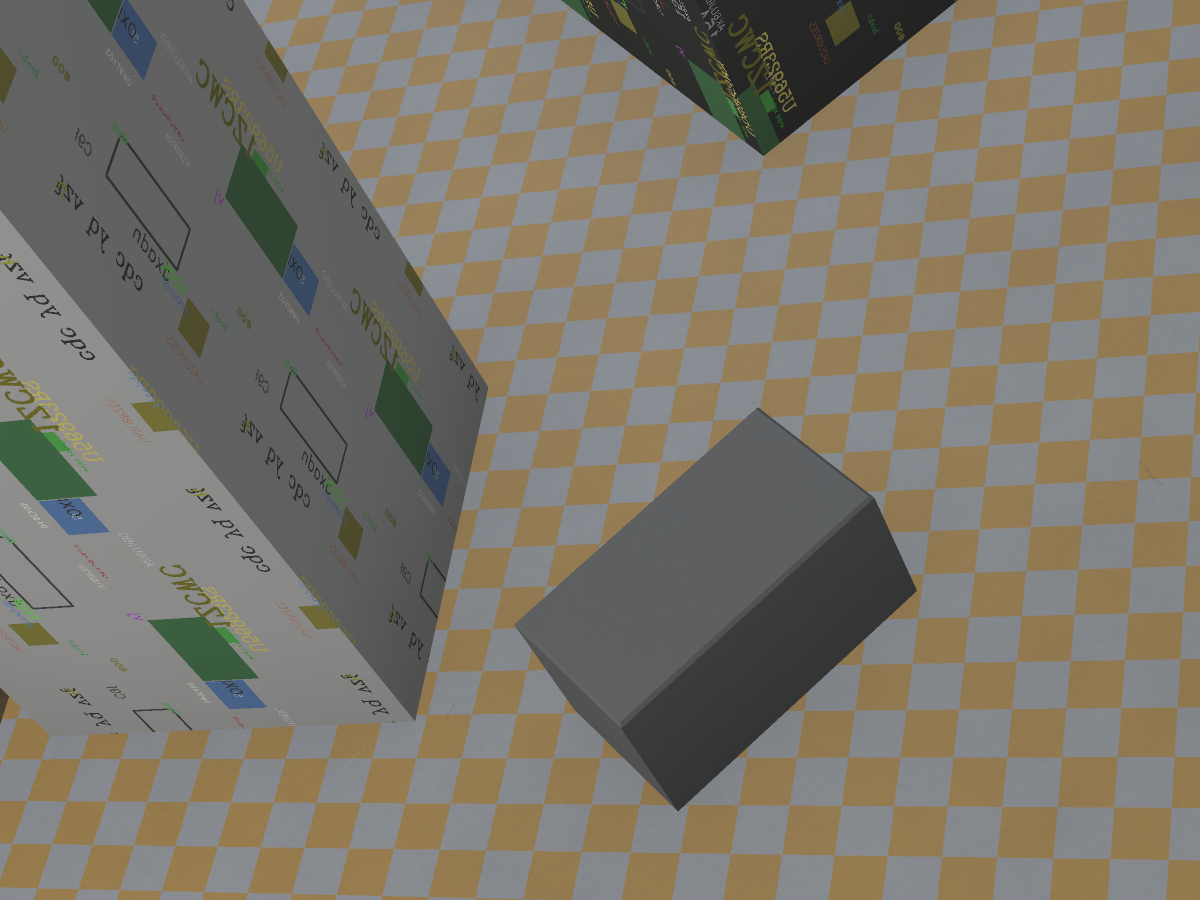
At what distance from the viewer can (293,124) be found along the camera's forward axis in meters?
0.387

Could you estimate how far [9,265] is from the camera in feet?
1.053

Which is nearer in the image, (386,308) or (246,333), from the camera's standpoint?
(246,333)

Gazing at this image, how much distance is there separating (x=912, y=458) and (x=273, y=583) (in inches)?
4.30

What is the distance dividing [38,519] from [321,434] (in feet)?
0.151

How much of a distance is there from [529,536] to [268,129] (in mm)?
90

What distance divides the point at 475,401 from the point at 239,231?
0.282 ft

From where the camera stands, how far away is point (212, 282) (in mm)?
360

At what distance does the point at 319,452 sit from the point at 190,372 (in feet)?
0.130

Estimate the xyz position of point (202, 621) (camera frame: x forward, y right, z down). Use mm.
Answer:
(394, -64, 28)

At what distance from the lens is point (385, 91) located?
0.512 meters

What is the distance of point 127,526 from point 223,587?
2.0 cm

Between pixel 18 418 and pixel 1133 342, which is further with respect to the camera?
pixel 1133 342

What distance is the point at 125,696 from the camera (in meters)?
0.420

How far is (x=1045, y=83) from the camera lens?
17.63 inches

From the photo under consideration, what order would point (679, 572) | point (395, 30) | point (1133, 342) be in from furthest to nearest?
point (395, 30), point (1133, 342), point (679, 572)

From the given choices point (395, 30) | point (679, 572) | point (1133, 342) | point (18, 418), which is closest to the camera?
point (18, 418)

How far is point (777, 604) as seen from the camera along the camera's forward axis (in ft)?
1.217

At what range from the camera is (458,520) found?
434mm

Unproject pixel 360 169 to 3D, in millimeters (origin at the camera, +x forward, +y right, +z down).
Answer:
(500, -49, -58)

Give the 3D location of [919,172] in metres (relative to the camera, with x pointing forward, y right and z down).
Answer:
(0.446, 0.059, -0.051)

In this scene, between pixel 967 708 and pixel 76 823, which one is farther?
pixel 76 823

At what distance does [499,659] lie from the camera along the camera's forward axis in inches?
16.29
